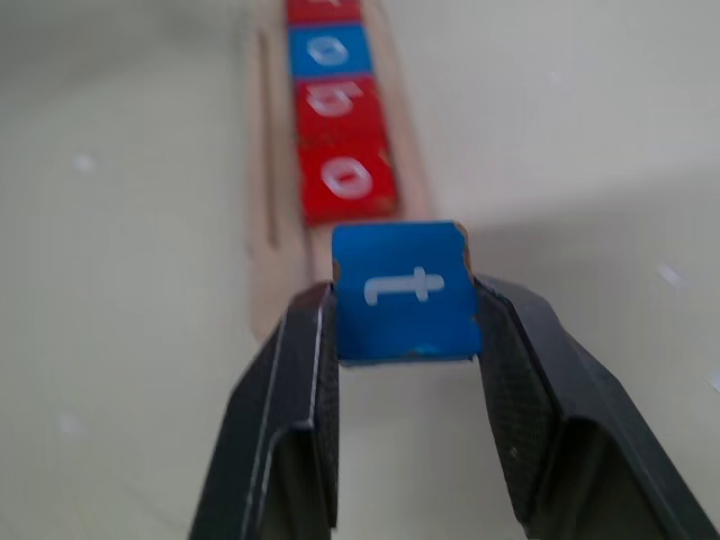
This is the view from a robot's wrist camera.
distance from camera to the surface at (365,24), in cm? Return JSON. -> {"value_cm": 18.8}
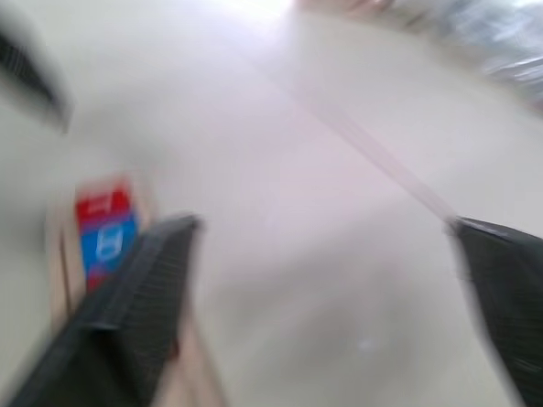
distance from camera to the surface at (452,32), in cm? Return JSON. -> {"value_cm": 31.6}
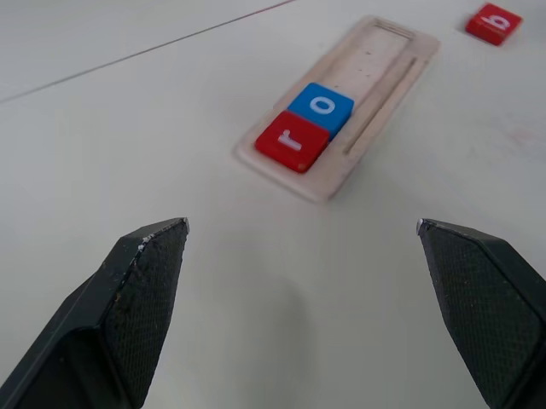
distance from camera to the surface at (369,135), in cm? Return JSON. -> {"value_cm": 19.3}
